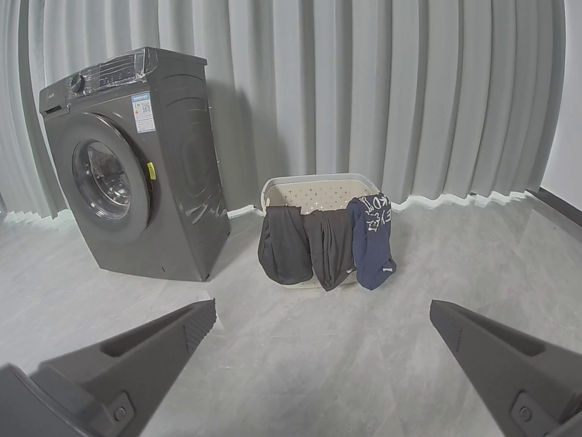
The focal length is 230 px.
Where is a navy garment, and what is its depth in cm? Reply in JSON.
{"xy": [368, 210], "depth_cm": 63.8}
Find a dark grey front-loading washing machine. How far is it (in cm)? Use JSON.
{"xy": [128, 126], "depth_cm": 54.6}
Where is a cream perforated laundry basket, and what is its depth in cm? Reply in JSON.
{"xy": [313, 192], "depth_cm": 90.6}
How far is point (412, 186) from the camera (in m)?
1.384
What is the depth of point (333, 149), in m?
1.177
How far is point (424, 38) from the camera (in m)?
0.983
